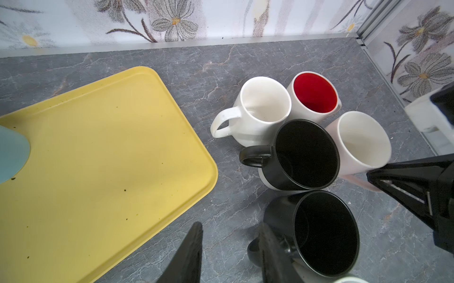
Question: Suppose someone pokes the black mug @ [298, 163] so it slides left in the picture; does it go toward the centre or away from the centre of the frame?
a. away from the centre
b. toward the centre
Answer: b

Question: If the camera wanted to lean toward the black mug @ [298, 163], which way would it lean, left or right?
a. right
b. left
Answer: a

